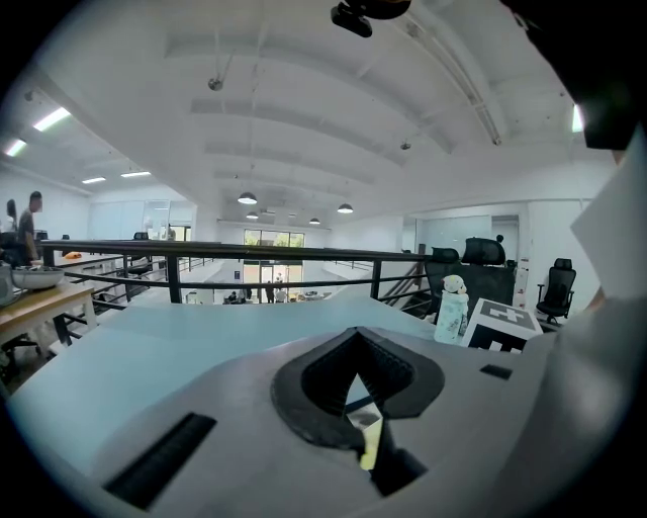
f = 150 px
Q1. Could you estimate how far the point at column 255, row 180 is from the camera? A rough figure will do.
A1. 494 centimetres

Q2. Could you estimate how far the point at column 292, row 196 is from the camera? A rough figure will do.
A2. 626 centimetres

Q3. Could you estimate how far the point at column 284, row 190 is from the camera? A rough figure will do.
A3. 590 centimetres

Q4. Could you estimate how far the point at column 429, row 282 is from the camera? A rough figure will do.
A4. 131 centimetres

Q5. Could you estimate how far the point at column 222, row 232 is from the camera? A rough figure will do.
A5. 590 centimetres

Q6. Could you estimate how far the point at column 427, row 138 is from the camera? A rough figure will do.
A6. 264 centimetres

